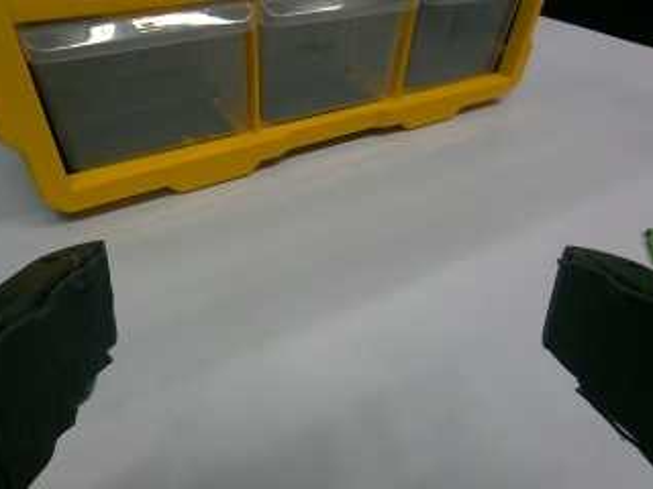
Operator: Of pixel (527, 457) and pixel (313, 84), which has the smaller depth?
A. pixel (527, 457) B. pixel (313, 84)
Robot: A. pixel (527, 457)
Operator: How do pixel (535, 200) and pixel (227, 471) compare, which is closer to the camera?
A. pixel (535, 200) B. pixel (227, 471)
Robot: B. pixel (227, 471)
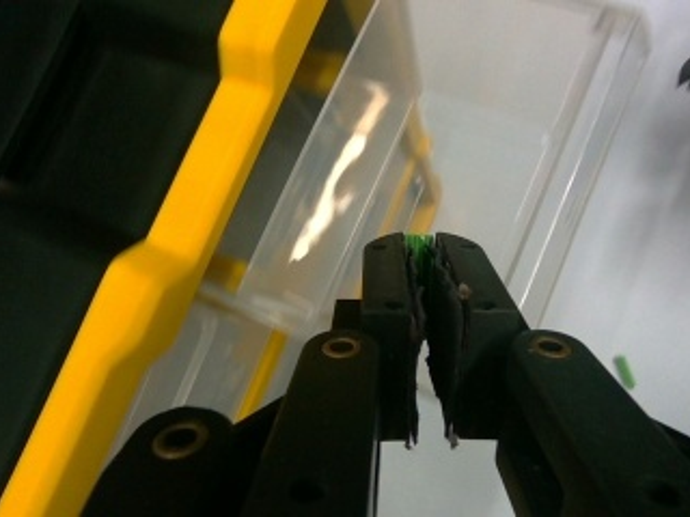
Operator: Of pixel (518, 171) and pixel (3, 44), which has the smaller depth?
A. pixel (518, 171) B. pixel (3, 44)
Robot: B. pixel (3, 44)
Operator: How do pixel (240, 477) and pixel (134, 207) compare, which is closer to the camera?
A. pixel (240, 477) B. pixel (134, 207)
Robot: A. pixel (240, 477)
